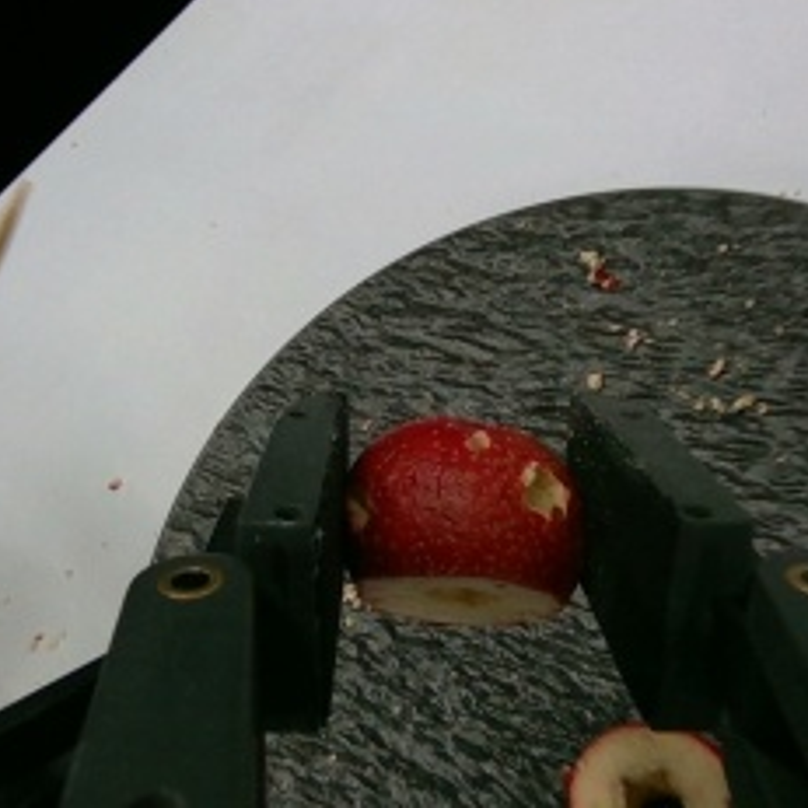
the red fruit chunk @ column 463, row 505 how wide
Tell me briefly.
The width of the red fruit chunk @ column 463, row 505 is 2.6 cm.
